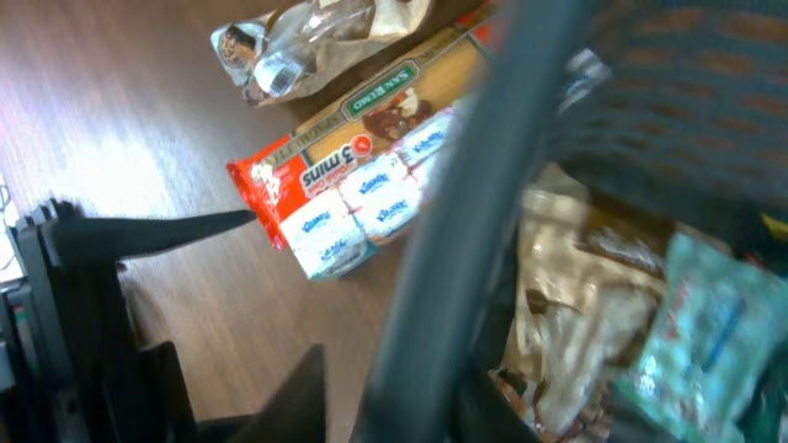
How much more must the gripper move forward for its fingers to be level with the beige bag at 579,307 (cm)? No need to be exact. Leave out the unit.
16

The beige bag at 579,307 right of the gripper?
Yes

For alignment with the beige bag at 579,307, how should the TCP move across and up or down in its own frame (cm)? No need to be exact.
right: 14 and down: 10

